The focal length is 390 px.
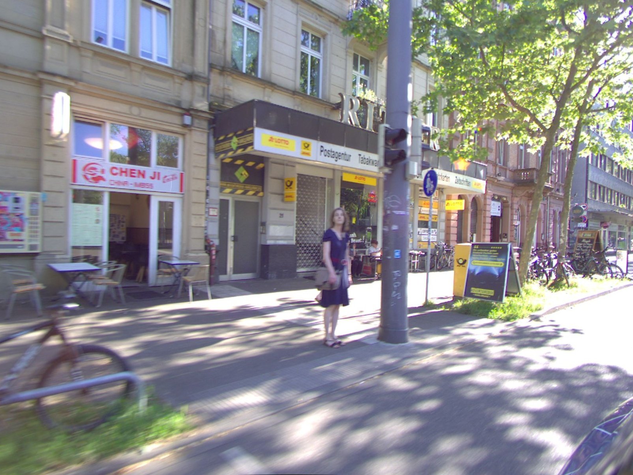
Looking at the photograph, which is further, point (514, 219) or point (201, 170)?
point (514, 219)

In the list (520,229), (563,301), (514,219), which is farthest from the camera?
(520,229)

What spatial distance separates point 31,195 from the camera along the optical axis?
7.02 meters

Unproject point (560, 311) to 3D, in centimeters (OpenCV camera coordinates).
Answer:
(497, 146, 841)

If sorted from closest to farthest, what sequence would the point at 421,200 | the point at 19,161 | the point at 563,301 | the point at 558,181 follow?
the point at 19,161 → the point at 563,301 → the point at 421,200 → the point at 558,181

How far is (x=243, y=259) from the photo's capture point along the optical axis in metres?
11.0

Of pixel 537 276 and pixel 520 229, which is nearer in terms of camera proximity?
pixel 537 276

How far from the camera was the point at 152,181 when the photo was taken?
28.9 feet

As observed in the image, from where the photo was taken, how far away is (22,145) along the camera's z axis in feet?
23.3

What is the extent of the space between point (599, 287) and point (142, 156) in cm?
1429

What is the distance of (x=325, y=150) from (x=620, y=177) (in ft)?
141

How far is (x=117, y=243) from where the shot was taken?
41.6 ft

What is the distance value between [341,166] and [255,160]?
3072 millimetres

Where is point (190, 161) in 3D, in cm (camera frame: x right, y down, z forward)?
(-307, -176, 932)

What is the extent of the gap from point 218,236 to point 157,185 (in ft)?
7.21

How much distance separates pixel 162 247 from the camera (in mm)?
9779

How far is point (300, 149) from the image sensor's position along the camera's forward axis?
374 inches

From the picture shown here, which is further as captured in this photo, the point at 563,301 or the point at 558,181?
the point at 558,181

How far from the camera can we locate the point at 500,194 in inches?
897

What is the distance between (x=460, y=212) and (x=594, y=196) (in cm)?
2222

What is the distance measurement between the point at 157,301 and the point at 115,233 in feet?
20.5

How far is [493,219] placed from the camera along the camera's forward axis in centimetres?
2097

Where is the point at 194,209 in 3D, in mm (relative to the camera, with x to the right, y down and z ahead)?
(-2989, -655, 9377)
